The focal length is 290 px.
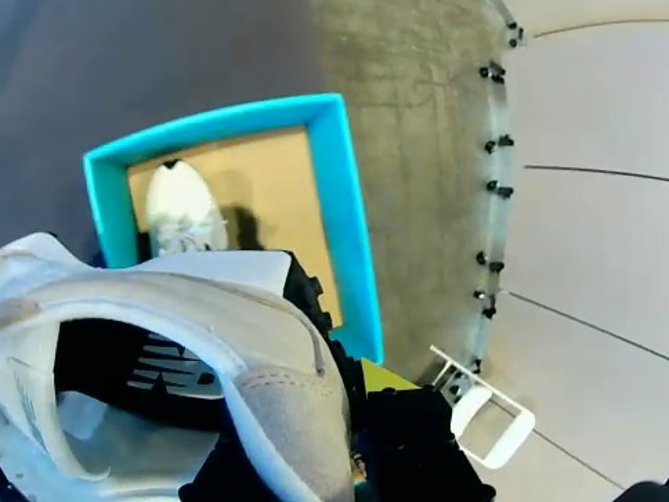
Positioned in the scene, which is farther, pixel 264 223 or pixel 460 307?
pixel 460 307

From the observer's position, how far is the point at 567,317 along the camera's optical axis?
1.223 meters

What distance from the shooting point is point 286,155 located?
425 millimetres

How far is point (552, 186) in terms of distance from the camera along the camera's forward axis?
4.323ft

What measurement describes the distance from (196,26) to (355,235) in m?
0.424

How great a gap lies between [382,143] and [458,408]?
58.56 inches

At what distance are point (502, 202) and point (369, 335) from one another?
173.2 cm

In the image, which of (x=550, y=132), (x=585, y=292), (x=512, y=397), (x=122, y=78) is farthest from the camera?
(x=512, y=397)

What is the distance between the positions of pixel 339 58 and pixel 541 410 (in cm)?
230.0

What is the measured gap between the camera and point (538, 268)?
4.751ft

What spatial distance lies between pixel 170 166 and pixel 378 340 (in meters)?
0.368

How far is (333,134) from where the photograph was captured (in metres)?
0.341

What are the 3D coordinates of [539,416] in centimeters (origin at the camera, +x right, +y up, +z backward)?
(129.7, -105.1, -127.8)

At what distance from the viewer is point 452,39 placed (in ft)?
4.468

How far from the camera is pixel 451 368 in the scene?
1888mm

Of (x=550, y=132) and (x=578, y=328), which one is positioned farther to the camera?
(x=550, y=132)

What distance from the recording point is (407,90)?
1.329 metres

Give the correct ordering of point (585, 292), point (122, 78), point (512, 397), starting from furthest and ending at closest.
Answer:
point (512, 397)
point (585, 292)
point (122, 78)

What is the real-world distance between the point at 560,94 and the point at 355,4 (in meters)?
1.267

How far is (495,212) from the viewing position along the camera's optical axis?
172.9 centimetres

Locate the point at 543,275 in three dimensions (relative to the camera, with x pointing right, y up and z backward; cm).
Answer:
(124.6, -14.6, -140.7)

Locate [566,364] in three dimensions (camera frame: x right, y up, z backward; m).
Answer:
(1.322, -0.647, -1.180)

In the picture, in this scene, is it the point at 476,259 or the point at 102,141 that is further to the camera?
the point at 476,259
